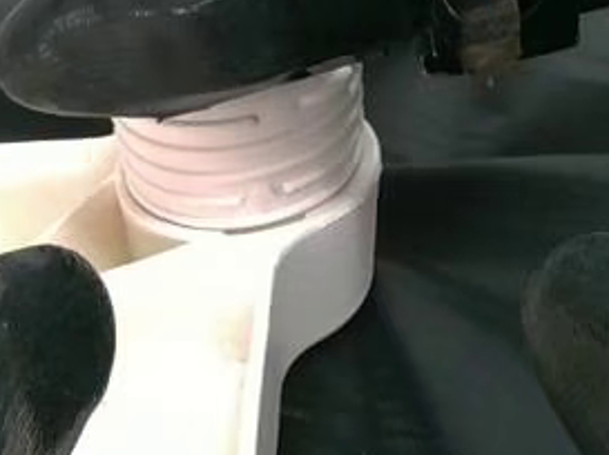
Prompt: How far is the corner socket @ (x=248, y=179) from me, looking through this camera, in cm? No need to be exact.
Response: about 16 cm

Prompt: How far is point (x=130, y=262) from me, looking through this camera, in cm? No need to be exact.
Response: about 18 cm

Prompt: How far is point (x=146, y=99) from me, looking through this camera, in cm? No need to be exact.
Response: about 14 cm

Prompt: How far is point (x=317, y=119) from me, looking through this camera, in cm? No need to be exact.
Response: about 15 cm

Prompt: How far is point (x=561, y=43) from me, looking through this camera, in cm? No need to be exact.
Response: about 15 cm

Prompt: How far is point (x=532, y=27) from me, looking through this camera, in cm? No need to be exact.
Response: about 15 cm

